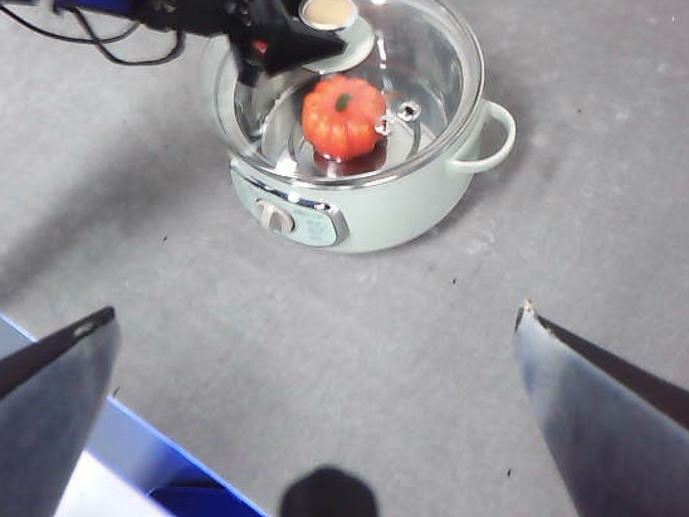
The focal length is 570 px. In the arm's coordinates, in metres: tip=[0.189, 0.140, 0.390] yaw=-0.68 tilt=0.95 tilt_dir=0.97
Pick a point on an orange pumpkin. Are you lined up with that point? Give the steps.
Orange pumpkin: pixel (343, 108)
Where the gripper would land if lowered straight down: (364, 507)
Offset right in the picture ≈ -0.004 m
Offset up in the picture ≈ 0.304 m
Picture right, in the arm's axes = (cos(yaw), sin(yaw)) = (cos(-0.68), sin(-0.68)) = (0.778, -0.629)
Picture up, in the arm's axes = (-sin(yaw), cos(yaw)) = (0.629, 0.778)
Move = offset right × picture right + offset up × picture up = -0.004 × (0.778, -0.629) + 0.304 × (0.629, 0.778) = (0.188, 0.239) m
Goal = tip + move = (0.189, 0.140) + (0.188, 0.239) = (0.377, 0.379) m
Distance to move = √(0.188² + 0.239²) = 0.304 m
Lined up (within 0.02 m)? 0.304 ≥ 0.02, so no
